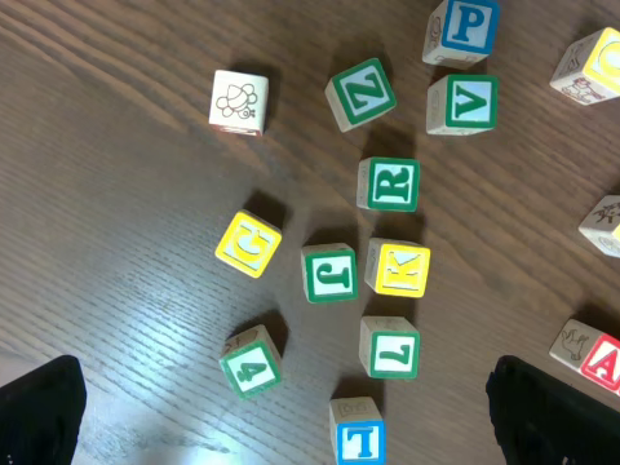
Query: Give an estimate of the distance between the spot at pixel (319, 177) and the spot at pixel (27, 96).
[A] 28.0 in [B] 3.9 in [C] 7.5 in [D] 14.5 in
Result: C
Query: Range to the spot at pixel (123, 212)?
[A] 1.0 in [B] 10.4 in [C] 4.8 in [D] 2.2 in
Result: B
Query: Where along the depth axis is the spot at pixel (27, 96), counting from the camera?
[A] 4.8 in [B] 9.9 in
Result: B
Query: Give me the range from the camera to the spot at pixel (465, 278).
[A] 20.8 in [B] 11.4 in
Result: B
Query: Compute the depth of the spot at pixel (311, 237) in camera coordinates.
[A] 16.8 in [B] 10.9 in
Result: B
